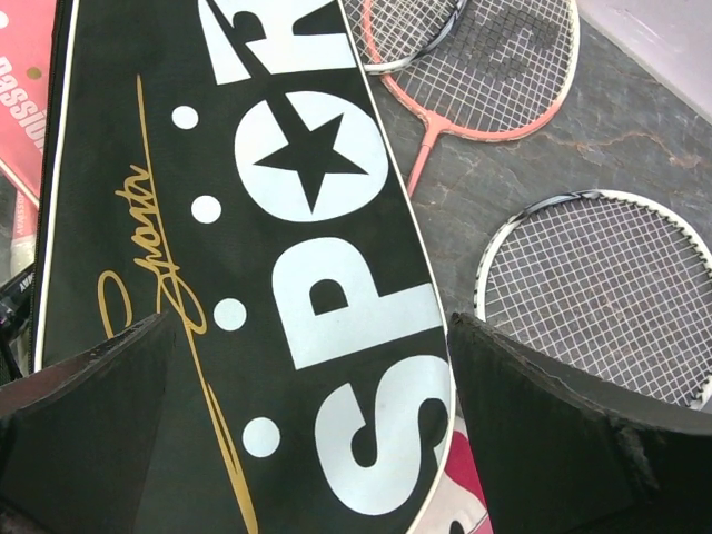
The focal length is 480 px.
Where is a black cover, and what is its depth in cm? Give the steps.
Position in the image: (309, 249)
Edge pixels: (40, 266), (427, 266)
Apparent span = 427 - 40 = 387 px
True span ≈ 22.8 cm
Distance from the camera = focal length * true span / apparent span = 480 * 22.8 / 387 = 28.3 cm
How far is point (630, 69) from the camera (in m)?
0.447
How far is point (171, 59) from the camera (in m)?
0.310
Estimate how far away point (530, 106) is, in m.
0.409
